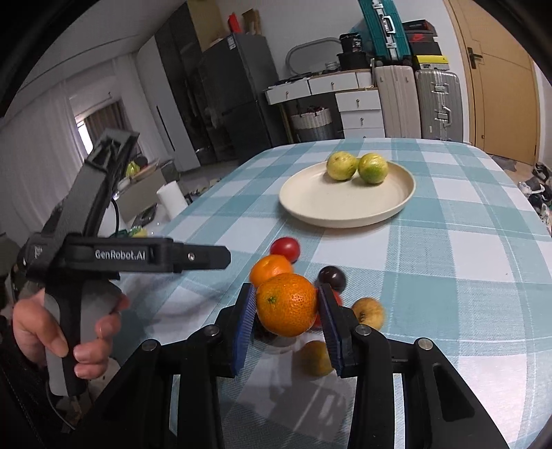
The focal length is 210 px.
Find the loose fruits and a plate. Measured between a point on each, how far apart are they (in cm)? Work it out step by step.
Loose fruits: pixel (276, 259), depth ≈ 19.0 cm
Plate: pixel (311, 207), depth ≈ 29.8 cm
Offset in the image plane ≈ 7.6 cm
Depth offset = 29.8 − 19.0 = 10.8 cm
Straight-line distance = √(offset in the image plane² + depth offset²) = √(7.6² + 10.8²) = 13.2 cm
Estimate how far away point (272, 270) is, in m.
0.18
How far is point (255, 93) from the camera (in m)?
1.61
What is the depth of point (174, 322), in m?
0.20
